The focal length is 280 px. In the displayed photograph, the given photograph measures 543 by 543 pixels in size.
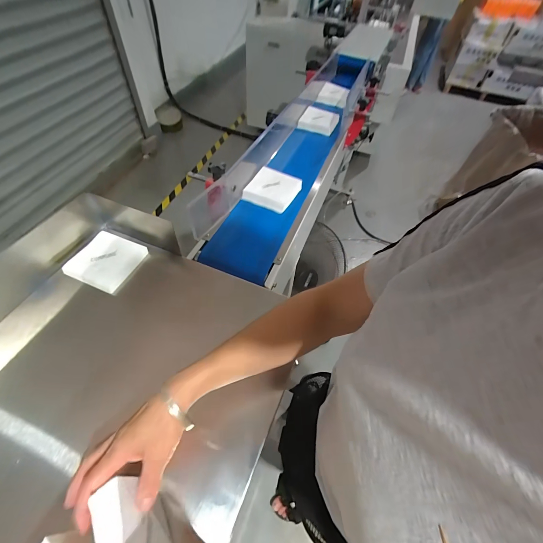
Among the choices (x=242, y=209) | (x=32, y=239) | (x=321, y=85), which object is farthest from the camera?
(x=321, y=85)

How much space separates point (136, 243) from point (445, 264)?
0.571 meters

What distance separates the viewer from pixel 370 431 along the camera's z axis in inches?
9.05

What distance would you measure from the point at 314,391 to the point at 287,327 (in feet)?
0.671

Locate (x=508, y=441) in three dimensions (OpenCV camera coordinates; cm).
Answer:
(12.4, 8.9, 14.8)

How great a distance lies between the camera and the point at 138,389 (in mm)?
510

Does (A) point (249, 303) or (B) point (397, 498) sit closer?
(B) point (397, 498)

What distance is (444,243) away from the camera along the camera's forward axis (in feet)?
0.756

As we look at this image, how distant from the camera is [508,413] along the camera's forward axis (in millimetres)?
152

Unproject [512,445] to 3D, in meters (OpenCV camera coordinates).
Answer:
(0.125, 0.090, 0.146)

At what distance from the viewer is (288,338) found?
37.0 centimetres

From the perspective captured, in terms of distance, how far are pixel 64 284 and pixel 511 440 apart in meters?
0.671

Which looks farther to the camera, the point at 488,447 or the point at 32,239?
the point at 32,239

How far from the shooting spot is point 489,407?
0.161 m

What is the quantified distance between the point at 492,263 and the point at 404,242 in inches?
3.52

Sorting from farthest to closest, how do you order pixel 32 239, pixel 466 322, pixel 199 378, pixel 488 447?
1. pixel 32 239
2. pixel 199 378
3. pixel 466 322
4. pixel 488 447

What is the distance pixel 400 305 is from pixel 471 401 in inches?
3.31

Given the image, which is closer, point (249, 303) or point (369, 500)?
point (369, 500)

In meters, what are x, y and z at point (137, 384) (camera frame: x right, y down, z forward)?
(-0.244, 0.206, 0.515)

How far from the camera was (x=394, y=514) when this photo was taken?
0.189 metres

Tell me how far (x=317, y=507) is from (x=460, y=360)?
14.37 inches

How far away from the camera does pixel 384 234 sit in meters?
1.865

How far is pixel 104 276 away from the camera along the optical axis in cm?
55.2
